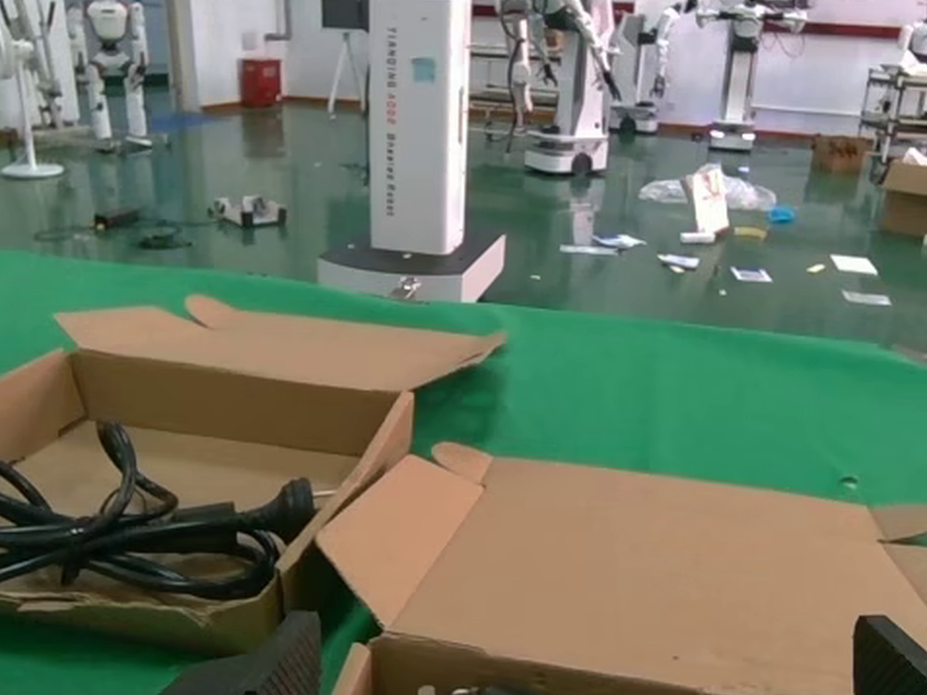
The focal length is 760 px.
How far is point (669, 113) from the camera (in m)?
6.85
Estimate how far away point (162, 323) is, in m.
0.65
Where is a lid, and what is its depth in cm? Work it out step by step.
Position in the image: (383, 365)
Edge pixels: (57, 315), (468, 366)
Span in the image = √((468 − 57)² + (366 − 315)²) = 414 px
Actual span ≈ 31.0 cm
Depth = focal length × actual span ÷ span in the image = 760 × 31.0 ÷ 414 = 56.9 cm
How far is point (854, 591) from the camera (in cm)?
37.2
